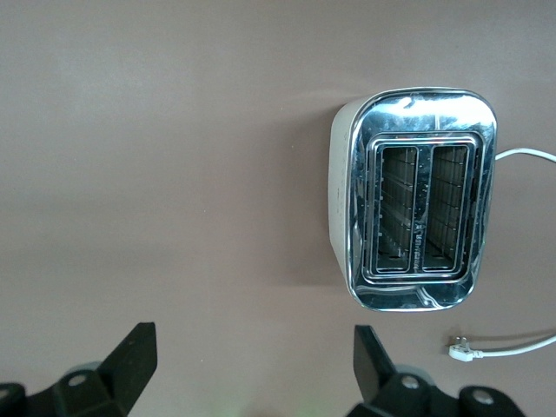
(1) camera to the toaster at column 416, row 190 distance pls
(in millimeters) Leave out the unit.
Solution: 355
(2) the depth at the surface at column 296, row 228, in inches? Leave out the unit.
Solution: 21.8
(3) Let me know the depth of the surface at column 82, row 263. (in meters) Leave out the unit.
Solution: 0.572
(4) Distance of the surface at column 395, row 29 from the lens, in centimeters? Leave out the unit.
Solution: 47.7
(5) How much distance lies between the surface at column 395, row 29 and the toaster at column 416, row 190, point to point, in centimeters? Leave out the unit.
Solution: 26.8
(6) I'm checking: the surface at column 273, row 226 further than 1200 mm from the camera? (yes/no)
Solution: no
